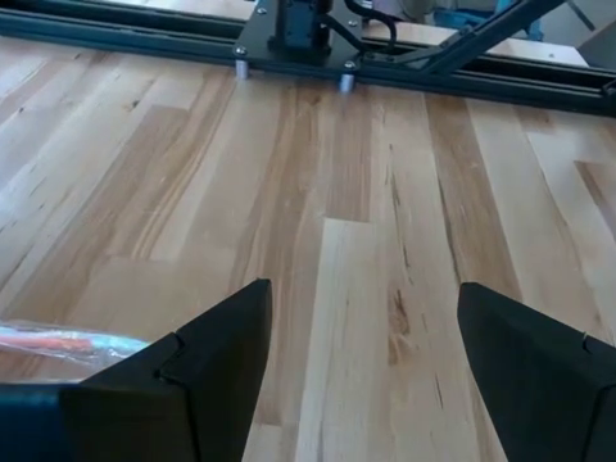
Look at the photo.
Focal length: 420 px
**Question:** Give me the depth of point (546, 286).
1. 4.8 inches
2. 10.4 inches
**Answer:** 2. 10.4 inches

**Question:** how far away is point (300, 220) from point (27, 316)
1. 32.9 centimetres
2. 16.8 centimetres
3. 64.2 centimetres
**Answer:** 2. 16.8 centimetres

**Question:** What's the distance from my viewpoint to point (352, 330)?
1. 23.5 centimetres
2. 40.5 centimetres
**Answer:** 1. 23.5 centimetres

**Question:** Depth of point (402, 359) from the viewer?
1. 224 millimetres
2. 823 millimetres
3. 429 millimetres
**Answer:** 1. 224 millimetres

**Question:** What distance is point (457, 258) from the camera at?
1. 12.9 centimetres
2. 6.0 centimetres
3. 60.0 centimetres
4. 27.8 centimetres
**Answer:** 4. 27.8 centimetres

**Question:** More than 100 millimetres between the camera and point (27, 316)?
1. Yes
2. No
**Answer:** 1. Yes

